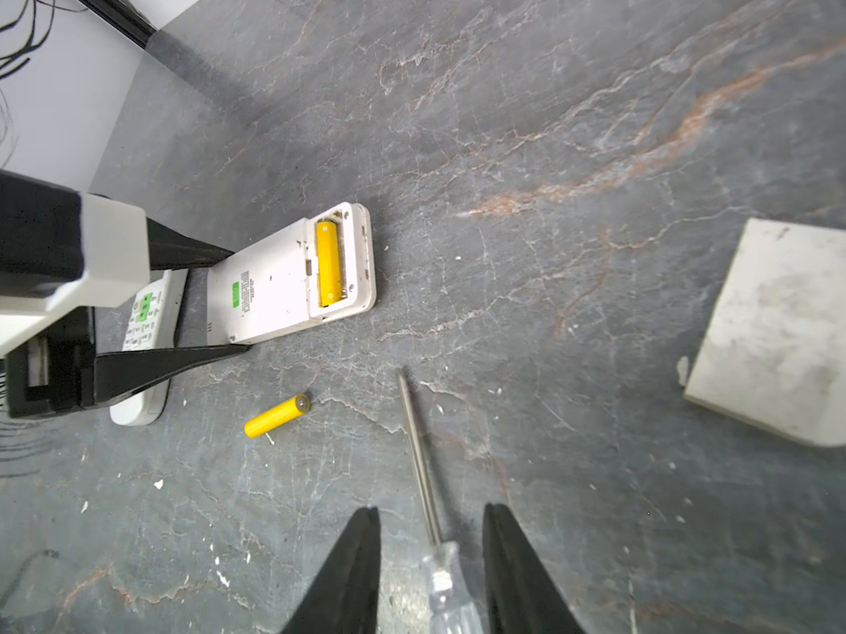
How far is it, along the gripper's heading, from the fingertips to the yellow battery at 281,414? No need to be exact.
~9cm

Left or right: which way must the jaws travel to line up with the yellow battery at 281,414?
left

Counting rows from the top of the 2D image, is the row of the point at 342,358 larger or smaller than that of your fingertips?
smaller

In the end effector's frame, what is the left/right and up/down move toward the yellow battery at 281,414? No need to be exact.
left by 8cm and down by 5cm

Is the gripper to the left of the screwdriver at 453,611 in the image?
yes

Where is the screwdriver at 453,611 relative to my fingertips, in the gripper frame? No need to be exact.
right by 1cm, down by 7cm and forward by 1cm

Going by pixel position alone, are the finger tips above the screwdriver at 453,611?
yes

